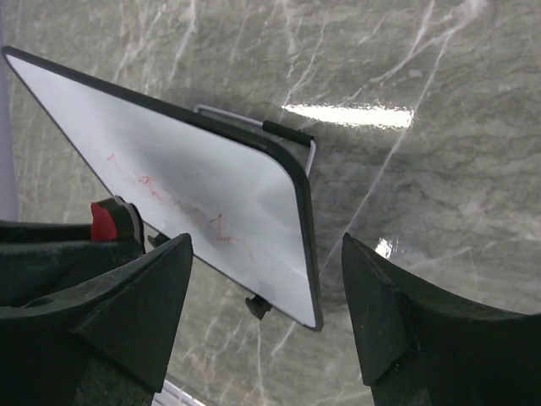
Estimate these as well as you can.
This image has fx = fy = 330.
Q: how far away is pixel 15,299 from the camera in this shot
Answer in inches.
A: About 7.1 in.
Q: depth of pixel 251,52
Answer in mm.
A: About 317 mm.
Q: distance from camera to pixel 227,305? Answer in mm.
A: About 377 mm.
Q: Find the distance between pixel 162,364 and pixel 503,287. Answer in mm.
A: About 232 mm.
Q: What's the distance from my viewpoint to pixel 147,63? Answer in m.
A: About 0.395 m.
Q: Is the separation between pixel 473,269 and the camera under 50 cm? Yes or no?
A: Yes.
